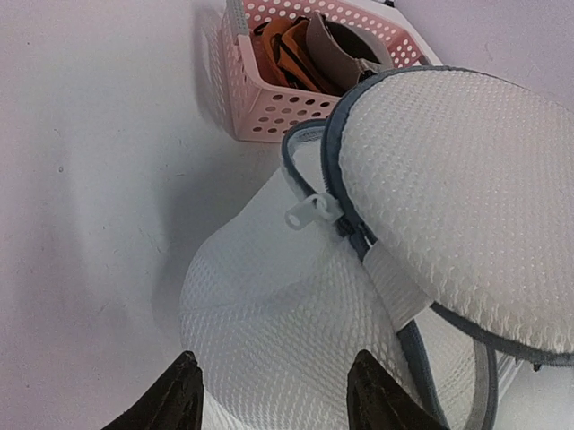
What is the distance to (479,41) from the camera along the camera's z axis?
0.55 metres

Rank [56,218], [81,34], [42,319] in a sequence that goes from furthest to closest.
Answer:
[81,34] > [56,218] > [42,319]

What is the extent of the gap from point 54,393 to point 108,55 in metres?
0.32

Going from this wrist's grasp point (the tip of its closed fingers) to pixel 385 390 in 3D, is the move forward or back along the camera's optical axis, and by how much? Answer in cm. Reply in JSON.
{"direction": "back", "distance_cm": 2.6}

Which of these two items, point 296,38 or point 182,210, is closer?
point 182,210

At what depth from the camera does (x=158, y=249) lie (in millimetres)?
218

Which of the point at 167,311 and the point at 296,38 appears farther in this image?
the point at 296,38

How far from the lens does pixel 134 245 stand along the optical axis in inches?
8.30

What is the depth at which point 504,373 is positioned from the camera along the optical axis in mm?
298

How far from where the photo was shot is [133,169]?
23.2cm

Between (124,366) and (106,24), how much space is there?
1.181 ft

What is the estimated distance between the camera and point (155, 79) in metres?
0.28

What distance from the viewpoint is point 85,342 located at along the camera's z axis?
0.556 feet

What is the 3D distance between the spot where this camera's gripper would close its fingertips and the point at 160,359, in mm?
136

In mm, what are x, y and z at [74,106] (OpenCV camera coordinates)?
(-189, -96, 229)

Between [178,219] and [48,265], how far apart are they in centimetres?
11.0

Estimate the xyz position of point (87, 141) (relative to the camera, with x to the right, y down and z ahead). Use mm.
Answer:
(-165, -59, 223)

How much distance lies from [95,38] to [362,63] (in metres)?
0.29

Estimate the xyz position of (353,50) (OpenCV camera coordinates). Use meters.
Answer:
(0.084, -0.181, 0.309)

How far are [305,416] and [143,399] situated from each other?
75 millimetres

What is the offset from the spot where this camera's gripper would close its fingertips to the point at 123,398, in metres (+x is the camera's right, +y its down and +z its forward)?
(-0.107, 0.077, 0.072)

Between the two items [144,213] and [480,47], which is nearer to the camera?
[144,213]

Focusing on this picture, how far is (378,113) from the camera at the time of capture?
105mm

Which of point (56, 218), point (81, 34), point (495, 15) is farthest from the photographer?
point (495, 15)

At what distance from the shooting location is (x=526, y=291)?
0.06 m

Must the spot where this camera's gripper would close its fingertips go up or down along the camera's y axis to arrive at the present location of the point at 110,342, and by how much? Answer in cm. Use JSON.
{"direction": "down", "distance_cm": 3.9}

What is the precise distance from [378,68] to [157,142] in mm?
216
